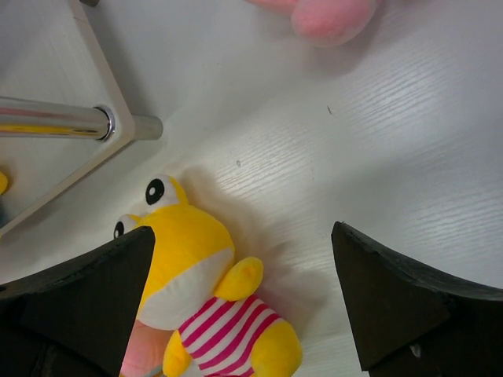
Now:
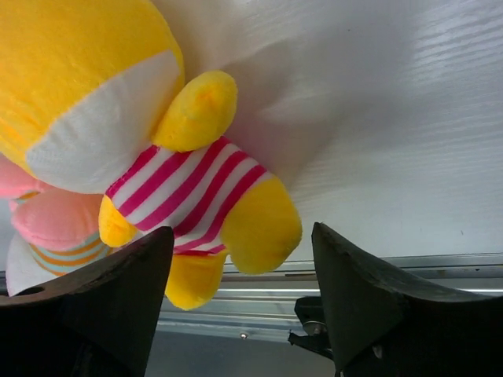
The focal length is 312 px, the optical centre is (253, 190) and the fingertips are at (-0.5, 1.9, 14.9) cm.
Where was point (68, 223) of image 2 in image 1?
[144, 354]
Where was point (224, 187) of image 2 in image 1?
[253, 325]
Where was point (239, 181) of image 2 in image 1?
[262, 322]
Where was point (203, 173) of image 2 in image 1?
[241, 315]
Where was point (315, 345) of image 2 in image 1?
out of view
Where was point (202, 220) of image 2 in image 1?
[237, 349]
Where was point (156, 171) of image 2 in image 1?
[214, 313]
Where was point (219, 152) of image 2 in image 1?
[252, 303]
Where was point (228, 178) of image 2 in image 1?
[256, 320]
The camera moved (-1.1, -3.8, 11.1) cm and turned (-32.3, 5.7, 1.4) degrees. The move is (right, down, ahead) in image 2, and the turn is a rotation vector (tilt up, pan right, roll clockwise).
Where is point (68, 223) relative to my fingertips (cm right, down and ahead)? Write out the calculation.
Match in image 1: (144, 354)
Lens distortion: small
With the camera's turn undone = (144, 354) rotated by (32.3, -5.7, -1.4) degrees = (124, 170)
Disparity in x = 124 - 68 = 56 px
Pixels from centre = 124 - 253 = -129 px
Depth = (focal length × move right - pixels from centre × move ahead) / disparity = (312 × (-1.1) - (-129) × 11.1) / 56 = (-343.2 - (-1431.9)) / 56 = 1088.7 / 56 = 19.4 cm
Right of the camera = (x - centre x) × depth / focal length = (68 - 253) × 19.4 / 312 = -11.5 cm
Down from the camera = (y - centre y) × depth / focal length = (223 - 190) × 19.4 / 312 = 2.1 cm
Offset = (right, down, depth) - fingertips = (-11.5, 2.1, 19.4) - (-0.5, 1.9, 14.9) = (-11.0, 0.2, 4.5) cm
Between the fingers? no
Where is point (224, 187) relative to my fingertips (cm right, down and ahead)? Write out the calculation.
Match in image 1: (253, 325)
Lens distortion: small
With the camera's turn undone = (253, 325) rotated by (32.3, -5.7, -1.4) degrees = (223, 142)
Disparity in y = 142 - 187 = -45 px
Pixels from centre = 142 - 190 = -48 px
Depth = (focal length × move down - pixels from centre × move ahead) / disparity = (312 × (-3.8) - (-48) × 11.1) / (-45) = (-1185.6 - (-532.8)) / (-45) = -652.8 / (-45) = 14.5 cm
Right of the camera = (x - centre x) × depth / focal length = (224 - 253) × 14.5 / 312 = -1.3 cm
Down from the camera = (y - centre y) × depth / focal length = (187 - 190) × 14.5 / 312 = -0.1 cm
Offset = (right, down, depth) - fingertips = (-1.3, -0.1, 14.5) - (-0.5, 1.9, 14.9) = (-0.8, -2.0, -0.4) cm
Between the fingers? maybe
